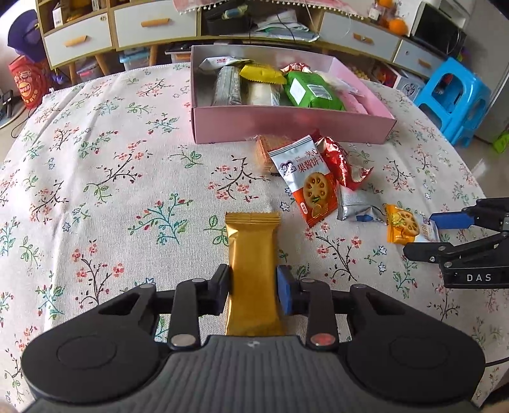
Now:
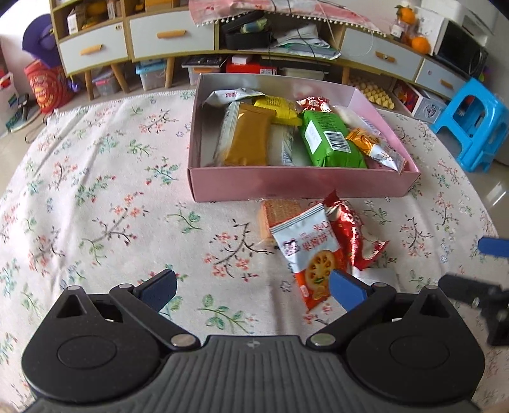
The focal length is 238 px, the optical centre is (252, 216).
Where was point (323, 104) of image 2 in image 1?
[304, 68]
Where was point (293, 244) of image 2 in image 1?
[290, 165]
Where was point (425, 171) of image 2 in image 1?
[402, 127]
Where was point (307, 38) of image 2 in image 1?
[286, 22]
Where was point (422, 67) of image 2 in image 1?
[399, 47]
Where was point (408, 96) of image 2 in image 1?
[387, 76]
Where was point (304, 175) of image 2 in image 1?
[292, 116]
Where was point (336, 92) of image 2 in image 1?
[316, 61]
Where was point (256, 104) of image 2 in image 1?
[245, 67]
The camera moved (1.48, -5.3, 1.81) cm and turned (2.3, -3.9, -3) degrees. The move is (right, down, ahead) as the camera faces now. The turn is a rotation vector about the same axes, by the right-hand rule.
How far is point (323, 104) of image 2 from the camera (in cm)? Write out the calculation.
Match in image 1: (304, 68)
Lens distortion: too large to triangulate
Estimated depth ~ 27.8 cm
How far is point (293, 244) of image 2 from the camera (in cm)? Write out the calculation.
Match in image 1: (290, 165)
Lens distortion: small
Without the rotation = (290, 165) rotated by (-2.3, 3.9, 3) degrees = (309, 177)
Parallax in y = 177 - 244 = -67 px
Pixels from centre = 177 - 216 = -39 px
Depth = (focal length * move down - pixels from centre * move ahead) / parallax = (238 * (-5.3) - (-39) * 1.81) / (-67) = (-1261.4 - (-70.59)) / (-67) = -1190.81 / (-67) = 17.8 cm
